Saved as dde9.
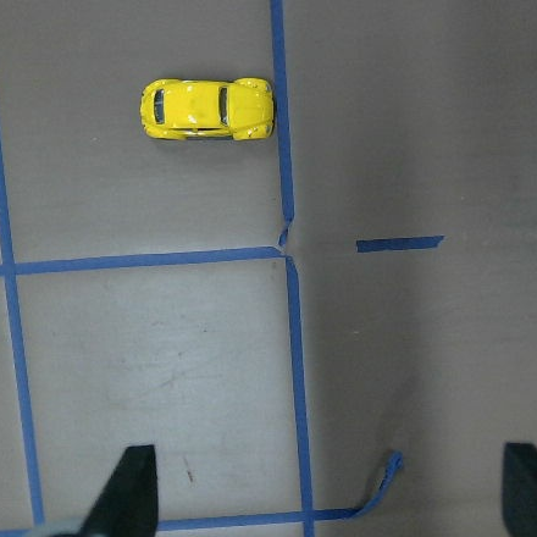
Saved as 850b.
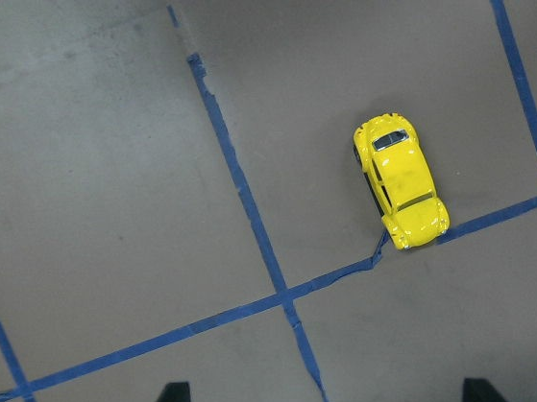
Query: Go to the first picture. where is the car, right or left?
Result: left
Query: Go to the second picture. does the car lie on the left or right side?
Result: right
